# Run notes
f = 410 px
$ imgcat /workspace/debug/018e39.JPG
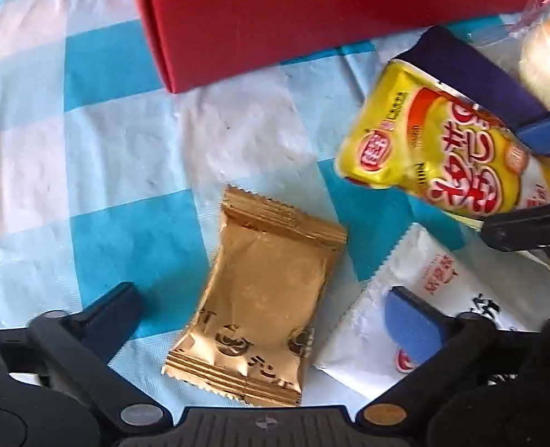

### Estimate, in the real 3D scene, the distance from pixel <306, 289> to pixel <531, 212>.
Best guess: 3.5 inches.

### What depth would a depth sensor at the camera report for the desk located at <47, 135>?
Close to 6.9 inches.

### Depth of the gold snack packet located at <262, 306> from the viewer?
It's about 5.9 inches away.

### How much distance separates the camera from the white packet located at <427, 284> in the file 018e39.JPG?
Estimated at 6.3 inches.

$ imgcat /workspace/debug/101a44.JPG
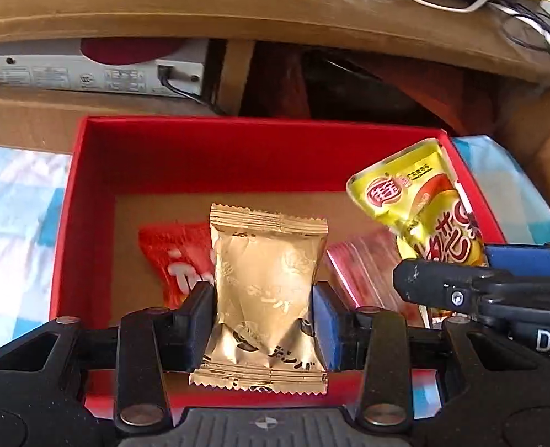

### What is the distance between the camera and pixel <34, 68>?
About 11.6 inches from the camera.

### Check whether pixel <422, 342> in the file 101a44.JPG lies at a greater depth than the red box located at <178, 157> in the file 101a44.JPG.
no

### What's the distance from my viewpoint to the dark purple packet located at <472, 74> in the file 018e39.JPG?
It's roughly 7.5 inches from the lens.

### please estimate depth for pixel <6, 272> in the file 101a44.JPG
The camera is 9.5 inches from pixel <6, 272> in the file 101a44.JPG.

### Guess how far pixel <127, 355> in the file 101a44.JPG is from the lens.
Around 3.2 inches.

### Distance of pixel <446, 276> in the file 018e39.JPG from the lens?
That's 6.3 inches.

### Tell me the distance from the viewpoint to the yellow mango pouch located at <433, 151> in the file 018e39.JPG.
I'd estimate 6.1 inches.

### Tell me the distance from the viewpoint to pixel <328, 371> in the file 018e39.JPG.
It's about 6.0 inches away.

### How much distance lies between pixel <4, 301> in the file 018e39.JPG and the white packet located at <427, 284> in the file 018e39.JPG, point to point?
Around 7.0 inches.

